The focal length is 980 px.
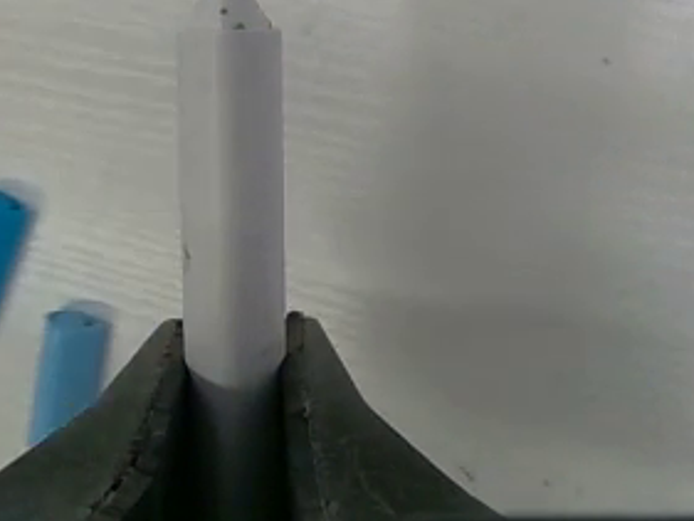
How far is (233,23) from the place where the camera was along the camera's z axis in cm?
10.5

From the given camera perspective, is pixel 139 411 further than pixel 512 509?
No

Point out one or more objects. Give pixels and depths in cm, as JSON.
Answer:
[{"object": "uncapped green pen", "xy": [230, 112], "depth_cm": 10.6}]

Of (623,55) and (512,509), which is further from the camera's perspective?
(512,509)

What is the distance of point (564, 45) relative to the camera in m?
0.168

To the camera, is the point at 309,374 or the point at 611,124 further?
the point at 611,124

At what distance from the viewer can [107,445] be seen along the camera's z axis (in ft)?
0.308

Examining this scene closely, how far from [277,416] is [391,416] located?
76mm

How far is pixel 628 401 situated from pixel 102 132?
0.366 feet

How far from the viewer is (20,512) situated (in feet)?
0.251

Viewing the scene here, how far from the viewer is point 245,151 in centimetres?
10.7

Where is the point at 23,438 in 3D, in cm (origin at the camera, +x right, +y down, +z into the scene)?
(-7.1, 3.9, 21.2)

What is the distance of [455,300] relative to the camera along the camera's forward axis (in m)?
0.182

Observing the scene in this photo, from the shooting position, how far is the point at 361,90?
0.583 ft

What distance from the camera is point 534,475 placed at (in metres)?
0.187

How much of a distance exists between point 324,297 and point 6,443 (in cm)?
8.3

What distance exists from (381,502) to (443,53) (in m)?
0.109

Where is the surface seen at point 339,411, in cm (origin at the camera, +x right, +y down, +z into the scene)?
(-0.1, 1.6, 10.5)
